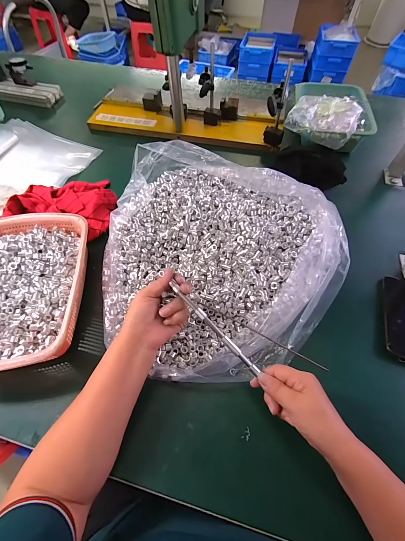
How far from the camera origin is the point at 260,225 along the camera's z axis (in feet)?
1.635

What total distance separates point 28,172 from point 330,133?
794 millimetres

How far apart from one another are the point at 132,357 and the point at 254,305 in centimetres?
21.4

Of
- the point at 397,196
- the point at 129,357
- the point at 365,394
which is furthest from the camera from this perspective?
the point at 397,196

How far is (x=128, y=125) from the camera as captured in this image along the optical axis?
30.73 inches

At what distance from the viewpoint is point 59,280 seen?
46.4cm

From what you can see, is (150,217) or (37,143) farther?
(37,143)

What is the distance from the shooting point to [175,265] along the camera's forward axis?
0.508 metres

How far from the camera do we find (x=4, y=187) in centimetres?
66.1

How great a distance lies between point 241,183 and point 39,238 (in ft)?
1.417

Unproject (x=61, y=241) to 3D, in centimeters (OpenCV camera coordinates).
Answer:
(-27.6, -5.6, 49.7)

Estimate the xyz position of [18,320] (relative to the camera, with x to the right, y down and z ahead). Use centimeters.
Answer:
(-30.9, 8.4, 42.7)

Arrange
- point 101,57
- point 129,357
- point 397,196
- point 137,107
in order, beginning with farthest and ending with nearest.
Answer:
point 101,57 > point 137,107 > point 397,196 > point 129,357

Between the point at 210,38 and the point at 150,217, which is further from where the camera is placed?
the point at 210,38

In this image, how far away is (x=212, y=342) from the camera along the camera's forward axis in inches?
16.24

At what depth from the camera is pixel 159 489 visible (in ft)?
1.083

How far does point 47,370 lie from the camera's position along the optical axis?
0.430 metres

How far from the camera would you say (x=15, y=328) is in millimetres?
422

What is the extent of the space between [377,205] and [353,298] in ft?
0.841

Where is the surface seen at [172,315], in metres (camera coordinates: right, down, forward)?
(-0.044, 0.066, 0.371)

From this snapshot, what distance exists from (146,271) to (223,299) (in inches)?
6.16

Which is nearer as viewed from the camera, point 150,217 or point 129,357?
point 129,357

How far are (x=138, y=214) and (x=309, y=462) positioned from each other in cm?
50.7
